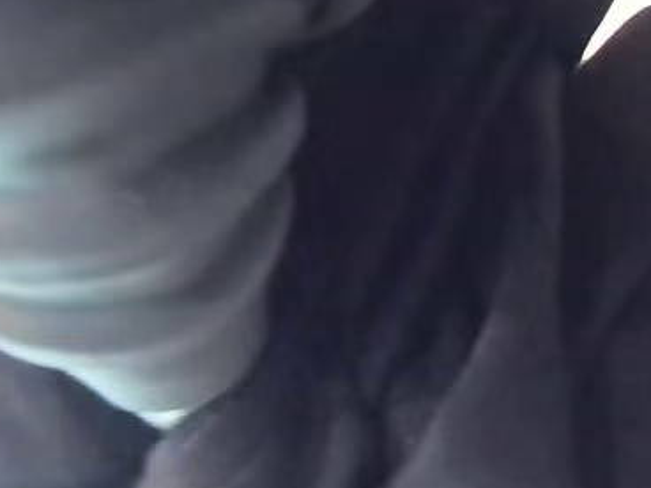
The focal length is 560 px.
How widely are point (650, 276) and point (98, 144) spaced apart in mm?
65

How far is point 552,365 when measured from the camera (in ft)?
0.22

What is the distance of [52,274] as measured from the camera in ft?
0.17

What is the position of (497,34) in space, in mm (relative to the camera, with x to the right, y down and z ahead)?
(21, -25, 74)

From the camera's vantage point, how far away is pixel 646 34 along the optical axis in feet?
0.27

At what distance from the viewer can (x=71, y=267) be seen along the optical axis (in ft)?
0.17

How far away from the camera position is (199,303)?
0.06 meters

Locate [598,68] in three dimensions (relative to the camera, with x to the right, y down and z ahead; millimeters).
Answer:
(37, -23, 81)

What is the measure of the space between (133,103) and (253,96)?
0.01 metres

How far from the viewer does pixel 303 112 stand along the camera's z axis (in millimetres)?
61

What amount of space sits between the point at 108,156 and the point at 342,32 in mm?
36

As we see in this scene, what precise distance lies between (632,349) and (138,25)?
0.06m

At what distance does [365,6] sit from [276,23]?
0.055 ft

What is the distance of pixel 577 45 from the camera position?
0.08 m

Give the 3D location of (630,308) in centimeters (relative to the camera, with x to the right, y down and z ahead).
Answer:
(3.8, 0.8, 7.1)

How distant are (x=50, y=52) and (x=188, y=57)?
0.01 meters

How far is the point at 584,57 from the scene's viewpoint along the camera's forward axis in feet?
0.27

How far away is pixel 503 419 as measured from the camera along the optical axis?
0.207 ft
